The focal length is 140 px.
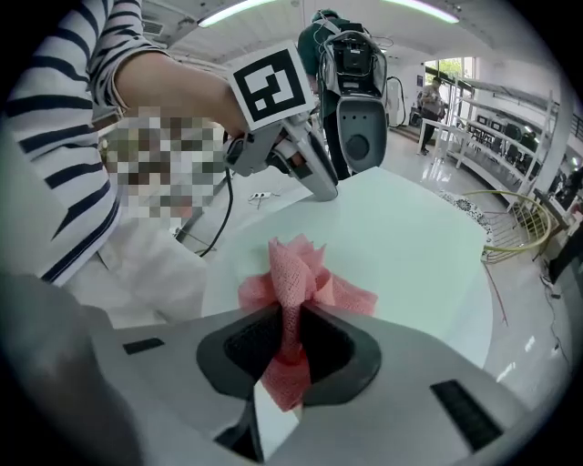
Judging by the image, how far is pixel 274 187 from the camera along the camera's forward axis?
69.61 inches

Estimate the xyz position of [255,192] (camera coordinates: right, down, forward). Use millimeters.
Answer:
(-498, -577, 1801)

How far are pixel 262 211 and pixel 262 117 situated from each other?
139.8 centimetres

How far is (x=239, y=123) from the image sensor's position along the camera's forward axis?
129 millimetres

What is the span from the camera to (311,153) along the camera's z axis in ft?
0.478

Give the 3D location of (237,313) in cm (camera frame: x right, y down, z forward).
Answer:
(-3.5, 5.0, 7.7)

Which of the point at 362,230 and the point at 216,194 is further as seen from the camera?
the point at 216,194

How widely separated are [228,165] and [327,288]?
192mm

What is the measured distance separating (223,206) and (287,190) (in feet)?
2.907

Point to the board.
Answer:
(401, 227)

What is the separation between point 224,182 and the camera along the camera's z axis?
7.593 feet

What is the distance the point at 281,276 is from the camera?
10.5cm

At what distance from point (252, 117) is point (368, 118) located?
2.707ft

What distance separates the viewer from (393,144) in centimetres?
232.3

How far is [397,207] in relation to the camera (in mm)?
163

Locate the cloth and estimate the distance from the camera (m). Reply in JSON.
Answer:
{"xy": [296, 265], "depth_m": 0.108}

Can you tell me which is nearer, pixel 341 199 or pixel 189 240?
pixel 341 199

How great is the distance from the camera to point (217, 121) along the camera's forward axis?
127mm

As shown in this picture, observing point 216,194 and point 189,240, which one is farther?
point 216,194
